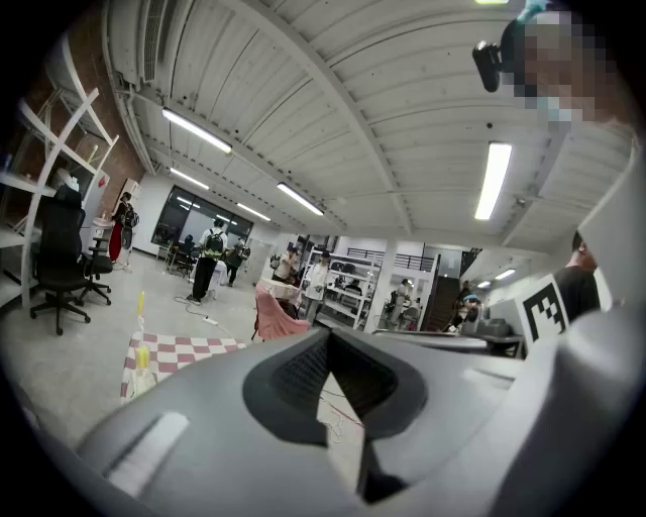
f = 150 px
**Does the surface at (210, 293) fall at a range of less than 20ft from the camera?**
Yep.

**Which one is less deep in the scene, the surface at (211, 324) or the surface at (415, 141)?**
The surface at (415, 141).

**Guess how far the surface at (250, 133) is from the lens.**
6.0ft.

**Which sits in front relative to the camera, the surface at (364, 181) or the surface at (250, 343)?**
The surface at (250, 343).

